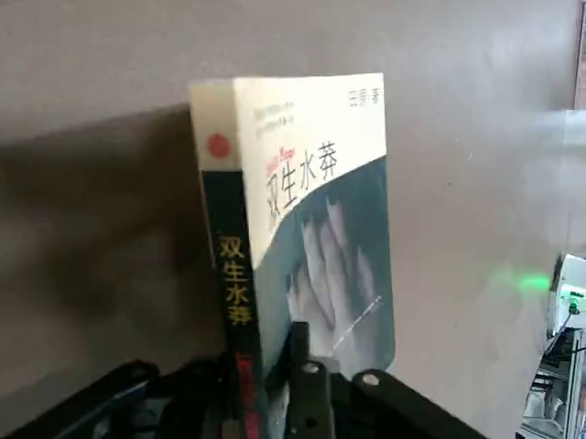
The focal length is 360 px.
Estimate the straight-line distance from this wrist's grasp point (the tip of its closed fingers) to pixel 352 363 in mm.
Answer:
68

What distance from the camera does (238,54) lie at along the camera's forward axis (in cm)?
15.9

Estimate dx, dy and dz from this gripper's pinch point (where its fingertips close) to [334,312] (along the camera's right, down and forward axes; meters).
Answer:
(0.029, -0.006, 0.025)

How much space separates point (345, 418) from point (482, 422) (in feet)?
2.00

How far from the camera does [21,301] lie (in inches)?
4.42

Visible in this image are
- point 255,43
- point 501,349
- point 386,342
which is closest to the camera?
point 255,43

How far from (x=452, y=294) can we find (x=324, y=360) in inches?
12.37

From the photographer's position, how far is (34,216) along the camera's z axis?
0.11 meters

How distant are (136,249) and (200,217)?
0.097 ft

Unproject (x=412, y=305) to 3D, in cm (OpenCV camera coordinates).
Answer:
(10.7, 7.4, 32.3)

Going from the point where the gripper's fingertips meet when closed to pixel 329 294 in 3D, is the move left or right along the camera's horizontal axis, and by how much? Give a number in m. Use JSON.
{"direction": "right", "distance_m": 0.025}

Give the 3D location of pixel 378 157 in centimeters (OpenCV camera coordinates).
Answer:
(5.1, -4.1, 21.6)

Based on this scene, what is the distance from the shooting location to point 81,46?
4.54 inches

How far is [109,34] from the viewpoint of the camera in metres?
0.12

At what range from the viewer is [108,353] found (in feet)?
0.44

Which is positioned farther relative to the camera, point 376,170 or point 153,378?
point 376,170

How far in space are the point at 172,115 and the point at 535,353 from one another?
1035 millimetres

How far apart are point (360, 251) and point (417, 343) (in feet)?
0.62

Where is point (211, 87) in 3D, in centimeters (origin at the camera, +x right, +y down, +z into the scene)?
(-2.4, -3.9, 10.0)

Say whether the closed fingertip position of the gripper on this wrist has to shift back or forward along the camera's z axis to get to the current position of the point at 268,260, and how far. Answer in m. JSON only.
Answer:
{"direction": "back", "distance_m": 0.026}

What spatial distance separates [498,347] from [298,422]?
2.061ft

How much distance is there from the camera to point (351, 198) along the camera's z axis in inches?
7.42

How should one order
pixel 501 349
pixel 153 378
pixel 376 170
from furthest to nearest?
pixel 501 349
pixel 376 170
pixel 153 378

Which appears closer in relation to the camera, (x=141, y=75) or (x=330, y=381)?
(x=330, y=381)

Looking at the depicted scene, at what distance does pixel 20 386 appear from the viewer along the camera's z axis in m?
0.12

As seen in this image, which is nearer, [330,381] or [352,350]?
[330,381]

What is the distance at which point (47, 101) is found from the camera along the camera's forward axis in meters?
0.11
